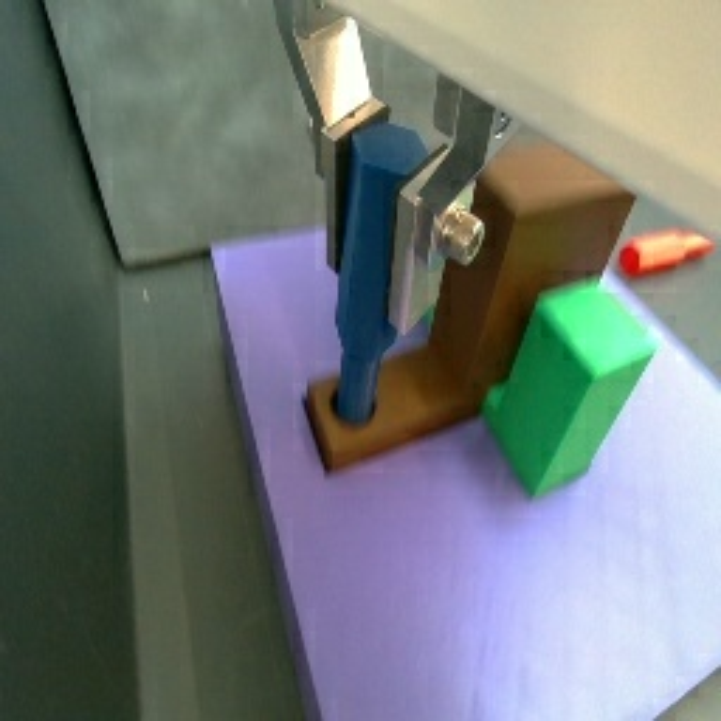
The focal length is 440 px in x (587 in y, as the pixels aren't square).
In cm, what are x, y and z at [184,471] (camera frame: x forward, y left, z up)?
(23.3, 8.9, -4.3)

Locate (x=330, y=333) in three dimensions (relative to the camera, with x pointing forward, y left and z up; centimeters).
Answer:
(22.2, 1.1, 1.1)

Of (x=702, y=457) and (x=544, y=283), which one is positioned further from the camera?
(x=702, y=457)

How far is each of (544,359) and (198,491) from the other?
17.2 cm

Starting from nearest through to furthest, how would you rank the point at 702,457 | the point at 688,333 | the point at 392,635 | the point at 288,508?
the point at 392,635 < the point at 288,508 < the point at 702,457 < the point at 688,333

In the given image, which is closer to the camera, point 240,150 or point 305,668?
point 305,668

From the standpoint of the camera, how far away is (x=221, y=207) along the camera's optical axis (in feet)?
1.10

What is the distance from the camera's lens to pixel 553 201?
14.9 centimetres

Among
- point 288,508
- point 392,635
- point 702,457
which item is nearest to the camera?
point 392,635

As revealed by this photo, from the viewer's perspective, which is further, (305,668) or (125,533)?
(125,533)

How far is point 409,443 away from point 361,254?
0.08m

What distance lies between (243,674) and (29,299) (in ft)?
0.50

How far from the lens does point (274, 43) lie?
0.35 meters

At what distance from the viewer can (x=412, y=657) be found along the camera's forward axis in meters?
0.14

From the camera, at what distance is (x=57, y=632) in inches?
5.71

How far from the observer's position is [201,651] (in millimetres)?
185

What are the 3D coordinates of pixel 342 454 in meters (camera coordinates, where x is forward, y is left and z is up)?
(0.175, 0.004, -0.027)

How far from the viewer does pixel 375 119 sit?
13.1 cm

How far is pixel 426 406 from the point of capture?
0.19 meters

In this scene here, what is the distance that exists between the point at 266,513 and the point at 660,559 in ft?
0.51

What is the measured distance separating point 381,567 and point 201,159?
0.27 m

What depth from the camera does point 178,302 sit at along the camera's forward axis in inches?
12.07

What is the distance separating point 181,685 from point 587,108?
0.653 ft
